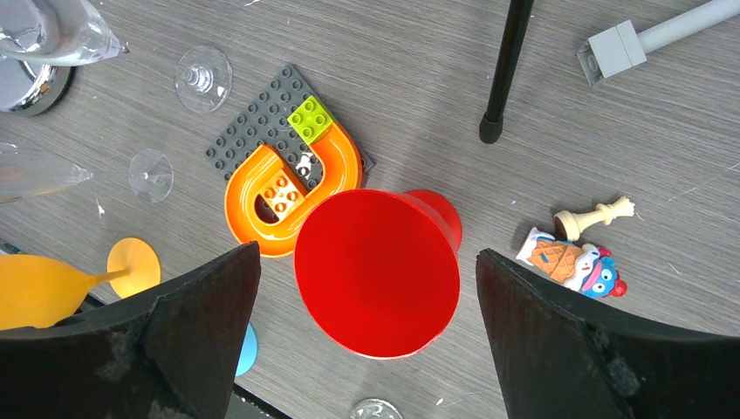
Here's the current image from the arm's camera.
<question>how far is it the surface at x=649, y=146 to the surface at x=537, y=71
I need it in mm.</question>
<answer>About 105 millimeters.</answer>
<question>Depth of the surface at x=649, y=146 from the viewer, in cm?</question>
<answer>Roughly 29 centimeters from the viewpoint.</answer>
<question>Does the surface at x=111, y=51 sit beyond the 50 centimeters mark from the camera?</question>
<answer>no</answer>
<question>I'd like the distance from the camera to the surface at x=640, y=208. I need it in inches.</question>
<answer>Close to 12 inches.</answer>
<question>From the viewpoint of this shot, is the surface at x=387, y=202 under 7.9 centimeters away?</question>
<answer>no</answer>
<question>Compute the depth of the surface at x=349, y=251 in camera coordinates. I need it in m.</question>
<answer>About 0.20 meters from the camera.</answer>
